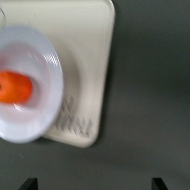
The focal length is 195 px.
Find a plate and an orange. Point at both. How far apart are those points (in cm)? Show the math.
Plate: at (49, 70), depth ≈ 35.9 cm
Orange: at (11, 87), depth ≈ 35.2 cm
Gap across the image ≈ 7.5 cm
Depth gap = 35.9 - 35.2 = 0.7 cm
Straight-line distance = √(gap across the image² + depth gap²) = √(7.5² + 0.7²) = 7.5 cm
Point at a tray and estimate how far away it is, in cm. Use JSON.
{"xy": [89, 55], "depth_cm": 34.9}
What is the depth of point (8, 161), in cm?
44.1
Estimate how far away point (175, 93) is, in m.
0.306
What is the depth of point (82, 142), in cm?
36.3
